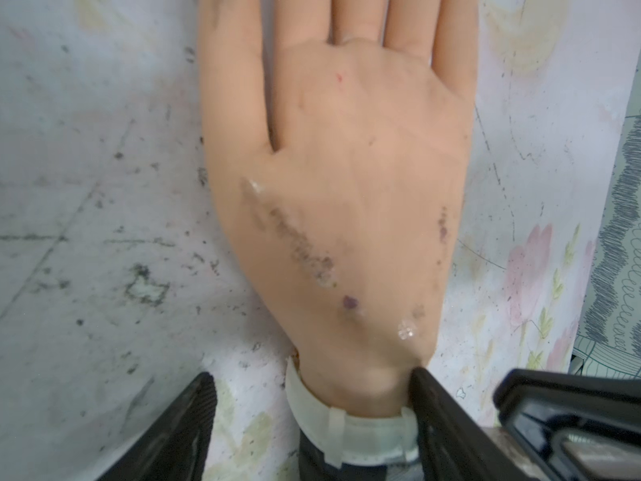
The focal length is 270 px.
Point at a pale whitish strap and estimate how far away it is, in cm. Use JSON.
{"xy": [361, 441], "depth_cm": 8.8}
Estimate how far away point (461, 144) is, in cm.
9.0
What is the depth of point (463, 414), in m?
0.073
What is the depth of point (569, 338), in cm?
39.5
